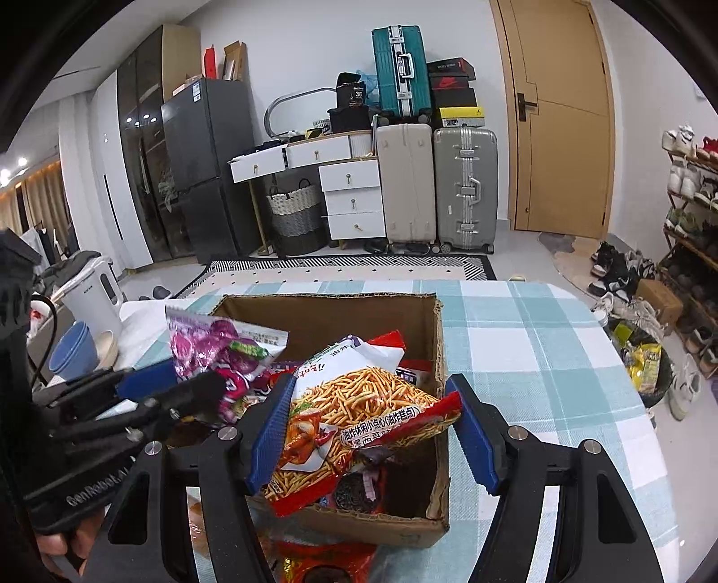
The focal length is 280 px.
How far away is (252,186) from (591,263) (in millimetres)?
2897

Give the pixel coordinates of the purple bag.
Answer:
(216, 345)

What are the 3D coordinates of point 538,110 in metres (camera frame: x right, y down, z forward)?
(1.526, -1.827, 1.665)

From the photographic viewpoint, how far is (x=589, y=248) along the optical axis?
1.863 metres

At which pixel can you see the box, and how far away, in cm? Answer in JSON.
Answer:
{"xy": [332, 314], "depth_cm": 24.9}

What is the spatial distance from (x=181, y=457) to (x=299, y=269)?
6.671ft

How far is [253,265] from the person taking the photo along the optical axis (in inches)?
87.06

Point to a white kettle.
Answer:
(94, 292)

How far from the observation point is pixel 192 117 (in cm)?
157.2

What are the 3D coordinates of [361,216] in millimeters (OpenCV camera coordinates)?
(-82, -715, 2025)

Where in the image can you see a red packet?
(323, 565)

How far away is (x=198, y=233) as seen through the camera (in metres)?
2.290

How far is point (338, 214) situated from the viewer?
2037mm

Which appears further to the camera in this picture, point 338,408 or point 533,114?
point 533,114

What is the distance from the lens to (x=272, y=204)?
6.763 ft

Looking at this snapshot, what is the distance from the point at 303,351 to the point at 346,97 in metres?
2.026

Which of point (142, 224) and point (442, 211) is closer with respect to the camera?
point (442, 211)

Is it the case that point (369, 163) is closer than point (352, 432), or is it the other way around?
point (352, 432)

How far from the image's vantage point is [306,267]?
2027 mm

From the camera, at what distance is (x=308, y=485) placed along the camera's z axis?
0.308 feet

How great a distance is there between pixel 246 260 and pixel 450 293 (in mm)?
2328
